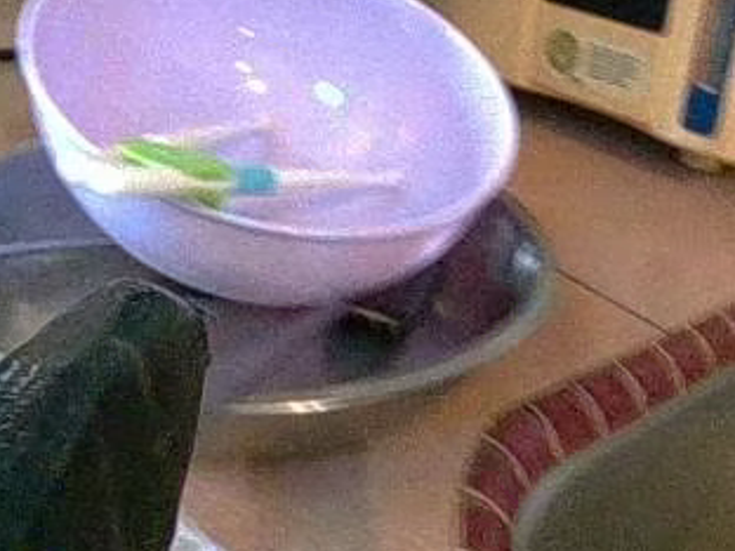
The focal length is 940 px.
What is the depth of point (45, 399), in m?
0.069
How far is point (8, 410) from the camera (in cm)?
6.8
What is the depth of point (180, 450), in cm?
9.0
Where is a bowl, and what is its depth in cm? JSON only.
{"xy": [194, 38], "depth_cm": 31.6}
